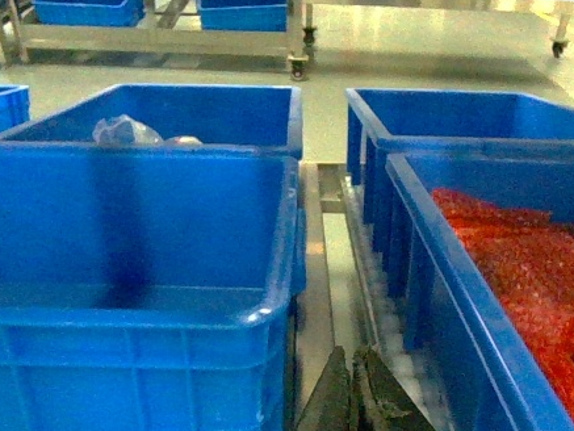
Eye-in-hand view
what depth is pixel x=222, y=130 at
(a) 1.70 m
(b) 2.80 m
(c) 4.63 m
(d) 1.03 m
(d)
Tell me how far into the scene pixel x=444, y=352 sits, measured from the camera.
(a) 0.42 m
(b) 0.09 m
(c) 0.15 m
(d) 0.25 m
(a)
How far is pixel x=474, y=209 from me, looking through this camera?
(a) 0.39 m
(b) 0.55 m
(b)
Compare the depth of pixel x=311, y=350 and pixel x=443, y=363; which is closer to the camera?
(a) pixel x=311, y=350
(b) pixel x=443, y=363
(b)
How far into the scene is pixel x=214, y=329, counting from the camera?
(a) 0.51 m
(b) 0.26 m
(b)
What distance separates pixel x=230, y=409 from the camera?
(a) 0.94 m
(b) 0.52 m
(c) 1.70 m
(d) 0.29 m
(d)
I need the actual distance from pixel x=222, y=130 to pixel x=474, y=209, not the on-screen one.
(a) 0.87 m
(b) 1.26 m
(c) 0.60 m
(c)
